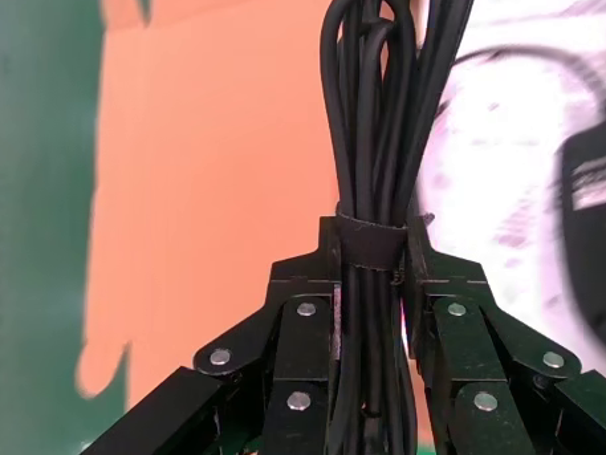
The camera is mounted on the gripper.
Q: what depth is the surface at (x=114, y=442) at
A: 3.5 inches
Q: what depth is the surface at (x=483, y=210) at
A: 10.7 inches
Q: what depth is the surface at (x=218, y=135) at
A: 15.7 inches
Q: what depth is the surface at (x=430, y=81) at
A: 5.5 inches
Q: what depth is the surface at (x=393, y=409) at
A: 5.9 inches
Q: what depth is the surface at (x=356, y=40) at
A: 5.8 inches
